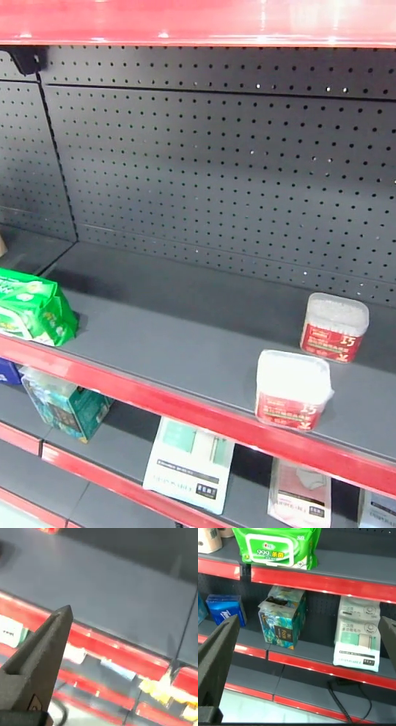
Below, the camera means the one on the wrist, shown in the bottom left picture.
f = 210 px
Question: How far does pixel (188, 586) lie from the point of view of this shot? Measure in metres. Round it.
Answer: 0.33 m

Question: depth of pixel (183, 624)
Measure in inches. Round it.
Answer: 12 in

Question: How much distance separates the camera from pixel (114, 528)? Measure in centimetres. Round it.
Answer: 40 cm

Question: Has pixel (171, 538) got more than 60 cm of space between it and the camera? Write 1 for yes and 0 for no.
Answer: 0

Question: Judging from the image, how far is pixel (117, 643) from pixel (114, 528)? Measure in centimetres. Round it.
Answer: 23 cm

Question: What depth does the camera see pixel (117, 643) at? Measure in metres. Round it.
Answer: 0.29 m

